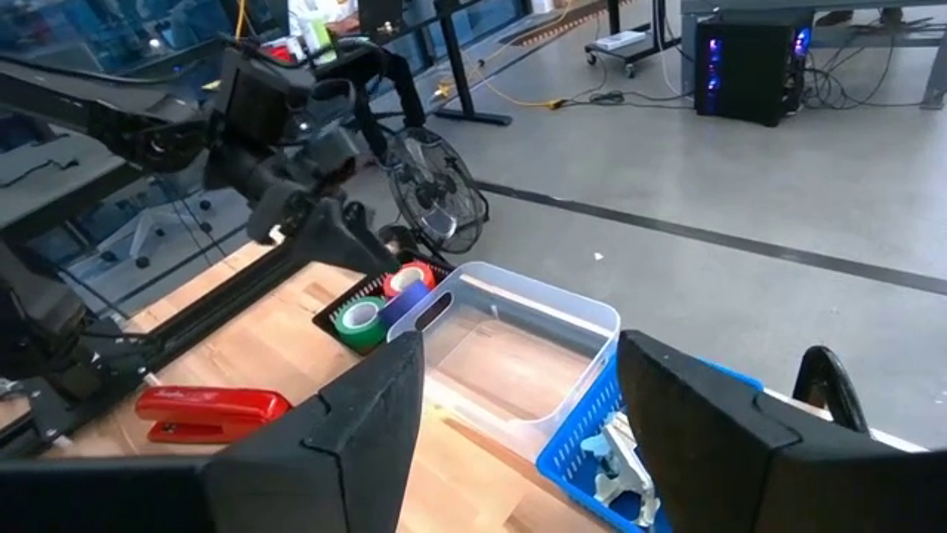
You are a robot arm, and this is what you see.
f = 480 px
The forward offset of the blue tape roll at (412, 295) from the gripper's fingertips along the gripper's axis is 40.6 centimetres.
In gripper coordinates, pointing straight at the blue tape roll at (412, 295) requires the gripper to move down.
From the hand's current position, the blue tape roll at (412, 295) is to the left.
